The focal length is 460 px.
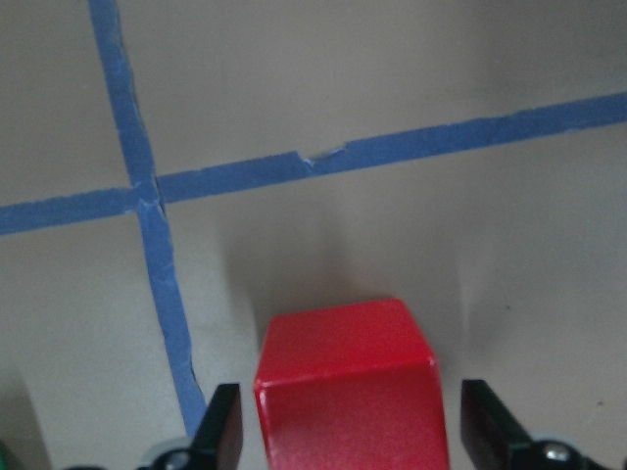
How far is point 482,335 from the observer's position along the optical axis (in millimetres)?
168

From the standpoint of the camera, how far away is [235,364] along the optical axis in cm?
17.0

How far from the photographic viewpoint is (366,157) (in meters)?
0.16

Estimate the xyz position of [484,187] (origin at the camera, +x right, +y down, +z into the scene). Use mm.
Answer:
(59, -17, 158)

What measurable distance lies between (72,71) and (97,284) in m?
0.07

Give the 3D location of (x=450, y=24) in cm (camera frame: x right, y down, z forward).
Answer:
(4.4, -6.9, 14.9)

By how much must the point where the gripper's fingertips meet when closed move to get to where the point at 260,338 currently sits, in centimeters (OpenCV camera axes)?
(-3.2, -1.9, 0.8)

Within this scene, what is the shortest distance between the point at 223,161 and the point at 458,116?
0.08 meters

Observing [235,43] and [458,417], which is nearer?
[235,43]

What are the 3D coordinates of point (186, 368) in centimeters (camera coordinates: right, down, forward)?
(-4.8, 5.0, 17.1)

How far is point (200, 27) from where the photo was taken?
0.15 m

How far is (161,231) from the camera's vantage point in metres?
0.16

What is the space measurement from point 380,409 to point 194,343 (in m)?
0.08

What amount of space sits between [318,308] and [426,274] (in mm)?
41

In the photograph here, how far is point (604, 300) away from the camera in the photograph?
16.6cm

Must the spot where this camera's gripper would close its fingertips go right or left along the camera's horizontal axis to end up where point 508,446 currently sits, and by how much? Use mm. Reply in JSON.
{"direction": "right", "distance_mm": 34}

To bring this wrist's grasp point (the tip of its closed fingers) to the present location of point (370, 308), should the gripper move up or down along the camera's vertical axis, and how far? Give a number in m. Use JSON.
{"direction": "up", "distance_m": 0.032}

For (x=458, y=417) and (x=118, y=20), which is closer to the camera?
(x=118, y=20)

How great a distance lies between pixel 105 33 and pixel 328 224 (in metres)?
0.10

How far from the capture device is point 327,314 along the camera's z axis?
0.524ft

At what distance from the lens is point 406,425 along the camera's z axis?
0.396 feet

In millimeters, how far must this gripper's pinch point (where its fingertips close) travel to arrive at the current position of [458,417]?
47

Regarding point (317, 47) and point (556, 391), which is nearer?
point (317, 47)

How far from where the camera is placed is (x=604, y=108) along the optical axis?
154 mm
